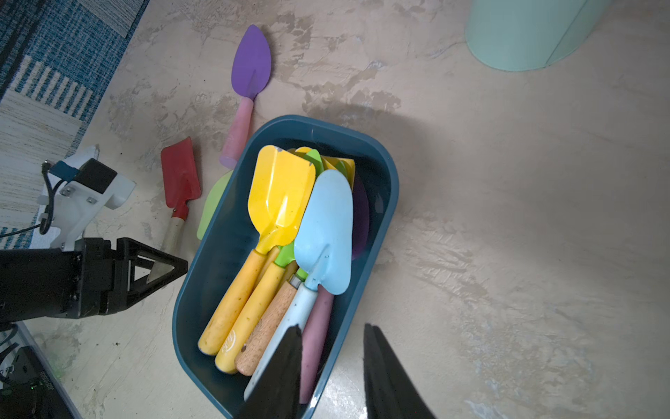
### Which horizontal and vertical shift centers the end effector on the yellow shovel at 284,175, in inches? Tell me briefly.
1.9 in left and 0.4 in up, roughly.

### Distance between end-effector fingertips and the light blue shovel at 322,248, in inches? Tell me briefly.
Looks like 4.6 in.

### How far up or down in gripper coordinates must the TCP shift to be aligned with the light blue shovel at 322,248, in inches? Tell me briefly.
The gripper should go 1.4 in down.

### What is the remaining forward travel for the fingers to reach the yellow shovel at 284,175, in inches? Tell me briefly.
The yellow shovel at 284,175 is 6.3 in ahead.

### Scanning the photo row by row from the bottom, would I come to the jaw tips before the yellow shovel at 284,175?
Yes.

